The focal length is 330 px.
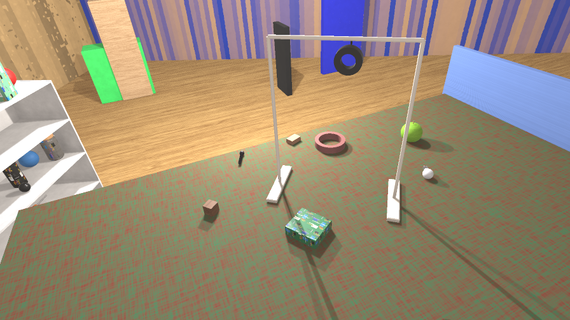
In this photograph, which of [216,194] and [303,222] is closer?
[303,222]

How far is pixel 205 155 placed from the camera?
7.533 feet

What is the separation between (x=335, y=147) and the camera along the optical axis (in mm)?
1061

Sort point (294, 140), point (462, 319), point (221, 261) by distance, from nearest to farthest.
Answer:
point (462, 319), point (221, 261), point (294, 140)

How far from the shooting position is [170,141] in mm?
2469

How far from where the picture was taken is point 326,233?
0.79 metres

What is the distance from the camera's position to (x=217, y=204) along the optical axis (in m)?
0.87

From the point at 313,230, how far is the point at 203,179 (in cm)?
40.4

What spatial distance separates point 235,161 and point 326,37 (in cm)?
52.9

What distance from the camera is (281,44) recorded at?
281.5 centimetres

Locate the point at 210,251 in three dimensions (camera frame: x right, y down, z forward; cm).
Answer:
(-17.4, 21.6, 77.0)

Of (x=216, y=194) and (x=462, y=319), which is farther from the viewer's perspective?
(x=216, y=194)

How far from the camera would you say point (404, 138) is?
75.9cm

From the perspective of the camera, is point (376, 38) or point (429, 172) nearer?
point (376, 38)

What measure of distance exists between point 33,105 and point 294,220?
48.89 inches

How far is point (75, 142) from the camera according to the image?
1.43m

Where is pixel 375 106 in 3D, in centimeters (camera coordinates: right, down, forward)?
(75.9, -44.8, 275.7)

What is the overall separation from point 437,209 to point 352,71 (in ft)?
1.42

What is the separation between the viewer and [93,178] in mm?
1548

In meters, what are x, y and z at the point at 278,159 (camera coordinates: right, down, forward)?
(-0.017, -0.001, 0.901)

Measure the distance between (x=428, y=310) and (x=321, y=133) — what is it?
25.78 inches

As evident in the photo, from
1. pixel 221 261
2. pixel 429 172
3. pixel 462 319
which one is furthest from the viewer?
pixel 429 172

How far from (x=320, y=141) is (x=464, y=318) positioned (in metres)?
0.67
